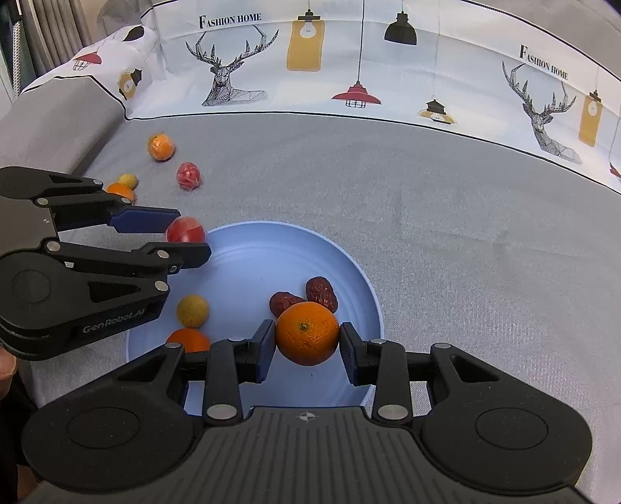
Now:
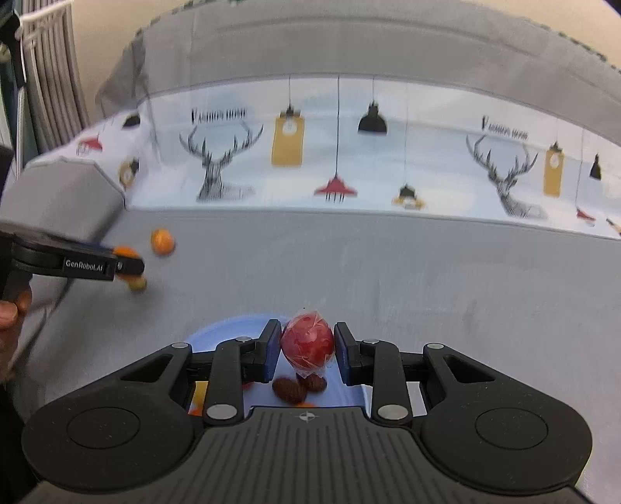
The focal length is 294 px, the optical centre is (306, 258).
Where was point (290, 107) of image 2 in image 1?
[309, 12]
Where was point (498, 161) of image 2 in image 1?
[534, 95]
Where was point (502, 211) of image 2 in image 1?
[536, 143]
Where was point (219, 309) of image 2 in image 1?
[217, 215]
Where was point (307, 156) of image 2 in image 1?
[326, 60]
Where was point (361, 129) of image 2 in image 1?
[388, 37]
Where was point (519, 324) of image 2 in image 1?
[551, 266]
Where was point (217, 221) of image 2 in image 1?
[223, 125]
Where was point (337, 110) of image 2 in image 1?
[361, 16]
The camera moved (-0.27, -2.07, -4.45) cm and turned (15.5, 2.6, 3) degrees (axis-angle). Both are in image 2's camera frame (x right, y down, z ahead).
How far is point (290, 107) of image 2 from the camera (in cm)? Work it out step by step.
Same point in image 1: (309, 12)
Lens distortion: too large to triangulate
Depth ~ 53.2 cm
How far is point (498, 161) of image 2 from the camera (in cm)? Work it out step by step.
Same point in image 1: (534, 95)
Lens distortion: too large to triangulate
Depth ~ 49.8 cm
